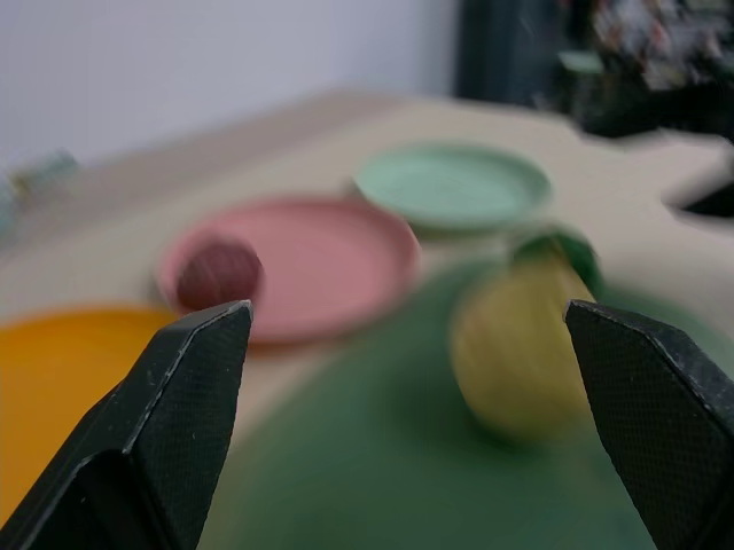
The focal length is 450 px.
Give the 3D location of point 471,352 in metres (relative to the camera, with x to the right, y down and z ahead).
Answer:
(0.046, 0.034, 0.199)

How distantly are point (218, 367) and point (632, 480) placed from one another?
74 millimetres

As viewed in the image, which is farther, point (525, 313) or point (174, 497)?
point (525, 313)

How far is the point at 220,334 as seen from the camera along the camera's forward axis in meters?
0.083

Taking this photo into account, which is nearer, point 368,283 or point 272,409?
point 272,409

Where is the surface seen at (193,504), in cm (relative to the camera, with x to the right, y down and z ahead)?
(-2.6, 3.5, 6.8)

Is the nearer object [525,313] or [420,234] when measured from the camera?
[525,313]

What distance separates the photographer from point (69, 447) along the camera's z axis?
57 millimetres

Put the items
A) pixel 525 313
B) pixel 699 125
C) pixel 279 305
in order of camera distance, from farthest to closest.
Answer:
1. pixel 279 305
2. pixel 699 125
3. pixel 525 313

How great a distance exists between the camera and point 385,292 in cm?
31.8

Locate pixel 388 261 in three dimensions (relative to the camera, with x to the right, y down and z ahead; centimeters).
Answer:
(1.7, -1.1, 35.4)

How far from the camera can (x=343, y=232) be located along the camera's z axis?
394 millimetres

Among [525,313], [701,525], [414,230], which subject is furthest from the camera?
[414,230]

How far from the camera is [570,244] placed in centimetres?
27.2

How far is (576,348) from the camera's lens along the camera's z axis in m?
0.098

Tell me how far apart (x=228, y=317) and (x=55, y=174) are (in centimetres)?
50.7

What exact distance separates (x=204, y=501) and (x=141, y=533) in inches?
0.49

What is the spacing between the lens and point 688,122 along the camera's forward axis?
236mm

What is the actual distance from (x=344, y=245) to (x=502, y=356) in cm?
21.7

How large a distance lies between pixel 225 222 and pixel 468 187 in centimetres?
25.2

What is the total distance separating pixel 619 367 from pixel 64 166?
55.8 cm

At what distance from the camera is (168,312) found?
0.930 feet

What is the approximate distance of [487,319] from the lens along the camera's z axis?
0.195 meters
